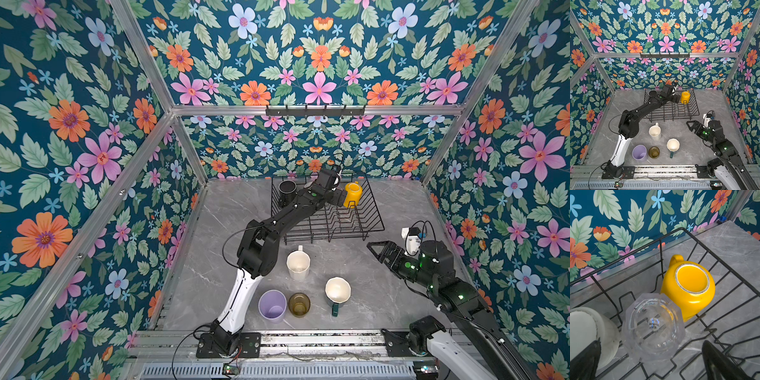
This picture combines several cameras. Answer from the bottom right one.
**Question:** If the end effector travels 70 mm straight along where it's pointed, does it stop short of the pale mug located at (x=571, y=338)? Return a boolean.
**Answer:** False

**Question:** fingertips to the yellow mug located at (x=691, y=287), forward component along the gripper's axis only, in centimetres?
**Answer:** 7.3 cm.

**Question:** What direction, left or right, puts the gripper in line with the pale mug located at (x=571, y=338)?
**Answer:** Left.

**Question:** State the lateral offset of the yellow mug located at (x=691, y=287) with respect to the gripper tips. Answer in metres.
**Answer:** 0.059 m to the right.

